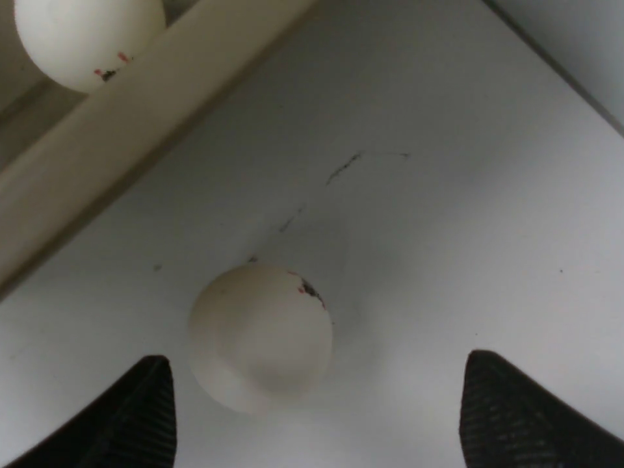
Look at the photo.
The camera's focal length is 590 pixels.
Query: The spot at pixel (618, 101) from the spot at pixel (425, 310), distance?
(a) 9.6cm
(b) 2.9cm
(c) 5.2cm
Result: (a)
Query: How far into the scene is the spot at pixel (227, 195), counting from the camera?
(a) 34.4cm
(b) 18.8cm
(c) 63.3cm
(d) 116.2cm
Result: (b)
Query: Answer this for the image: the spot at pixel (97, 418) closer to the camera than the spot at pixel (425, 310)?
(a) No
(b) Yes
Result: (b)
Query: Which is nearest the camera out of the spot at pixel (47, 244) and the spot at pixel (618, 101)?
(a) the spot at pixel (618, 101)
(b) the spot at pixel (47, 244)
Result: (b)
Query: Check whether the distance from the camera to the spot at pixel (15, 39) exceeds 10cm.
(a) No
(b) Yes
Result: (b)
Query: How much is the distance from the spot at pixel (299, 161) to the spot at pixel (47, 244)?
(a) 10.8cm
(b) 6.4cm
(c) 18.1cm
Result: (a)
